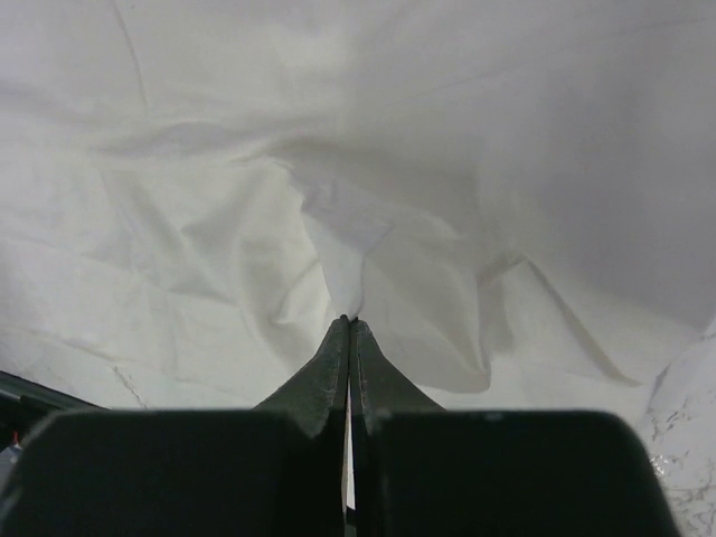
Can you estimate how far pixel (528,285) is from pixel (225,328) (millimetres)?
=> 193 mm
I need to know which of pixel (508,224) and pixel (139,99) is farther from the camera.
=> pixel (139,99)
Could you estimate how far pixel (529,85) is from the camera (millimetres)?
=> 161 mm
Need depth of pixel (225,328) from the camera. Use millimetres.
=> 292 mm
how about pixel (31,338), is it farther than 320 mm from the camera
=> yes
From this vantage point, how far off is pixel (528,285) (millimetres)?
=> 199 mm
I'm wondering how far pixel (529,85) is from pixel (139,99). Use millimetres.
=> 189 mm
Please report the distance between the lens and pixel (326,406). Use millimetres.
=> 79 mm
